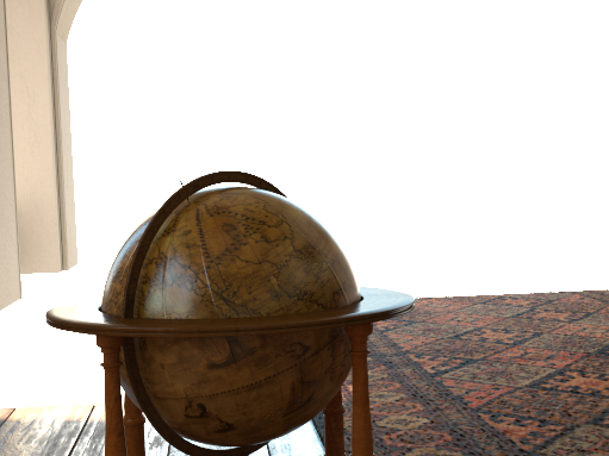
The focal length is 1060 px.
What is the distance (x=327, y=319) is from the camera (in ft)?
10.4

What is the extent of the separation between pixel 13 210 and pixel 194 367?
11078 millimetres

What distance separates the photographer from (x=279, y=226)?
343 cm

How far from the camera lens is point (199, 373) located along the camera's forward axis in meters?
3.29

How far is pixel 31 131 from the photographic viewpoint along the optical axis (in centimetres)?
1818

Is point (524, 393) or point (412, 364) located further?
point (412, 364)

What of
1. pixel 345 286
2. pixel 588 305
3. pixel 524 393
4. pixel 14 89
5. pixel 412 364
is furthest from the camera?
pixel 14 89

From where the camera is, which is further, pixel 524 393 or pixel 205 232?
pixel 524 393

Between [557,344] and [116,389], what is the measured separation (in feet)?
19.2

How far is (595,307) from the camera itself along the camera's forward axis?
35.4 feet

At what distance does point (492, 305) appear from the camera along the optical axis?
1129 centimetres

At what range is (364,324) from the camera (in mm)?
3317

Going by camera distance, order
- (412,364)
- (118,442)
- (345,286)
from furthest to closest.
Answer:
(412,364), (345,286), (118,442)

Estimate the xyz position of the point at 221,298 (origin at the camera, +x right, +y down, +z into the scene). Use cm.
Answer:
(-26, 22, 327)

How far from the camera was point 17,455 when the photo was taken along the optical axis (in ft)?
18.3

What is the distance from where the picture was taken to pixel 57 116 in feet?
61.1

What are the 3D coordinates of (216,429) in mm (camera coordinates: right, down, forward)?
(-288, 657, 3420)

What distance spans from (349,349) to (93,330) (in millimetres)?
861

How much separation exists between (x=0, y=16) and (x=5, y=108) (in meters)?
1.17

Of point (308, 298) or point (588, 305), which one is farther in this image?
point (588, 305)

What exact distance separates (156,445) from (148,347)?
2.51 meters

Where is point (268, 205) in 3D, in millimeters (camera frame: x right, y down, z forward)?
(-119, -74, 3507)

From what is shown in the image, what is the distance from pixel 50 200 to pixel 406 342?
1083 cm
